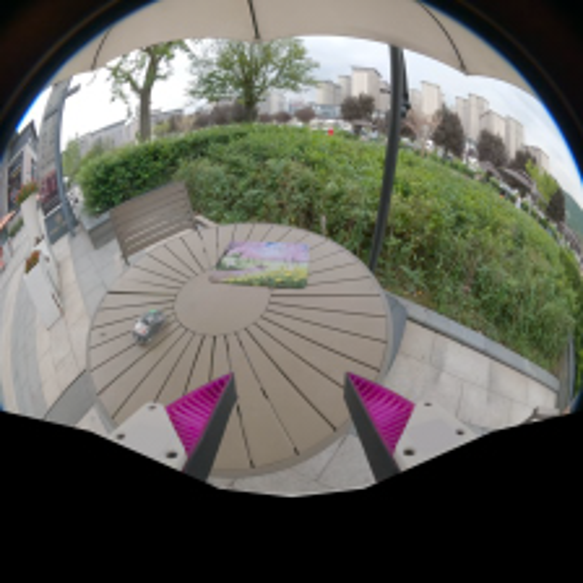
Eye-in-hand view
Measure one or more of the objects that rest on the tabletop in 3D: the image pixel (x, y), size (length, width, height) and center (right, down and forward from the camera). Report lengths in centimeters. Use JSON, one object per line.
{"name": "small toy car", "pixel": [147, 326], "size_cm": [9.8, 5.1, 2.9], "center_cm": [-33.4, 8.2, 45.4]}

